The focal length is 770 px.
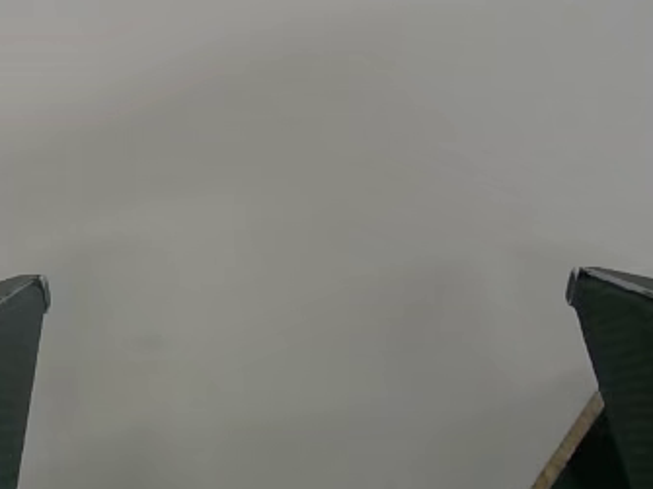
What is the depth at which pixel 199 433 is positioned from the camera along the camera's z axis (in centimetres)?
11.5

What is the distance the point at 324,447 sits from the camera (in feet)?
0.378

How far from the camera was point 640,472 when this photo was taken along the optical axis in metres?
0.088

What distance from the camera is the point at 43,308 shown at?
0.313ft

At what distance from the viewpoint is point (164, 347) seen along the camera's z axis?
121mm

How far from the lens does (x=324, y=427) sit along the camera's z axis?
0.382 feet

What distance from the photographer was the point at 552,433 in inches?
4.55
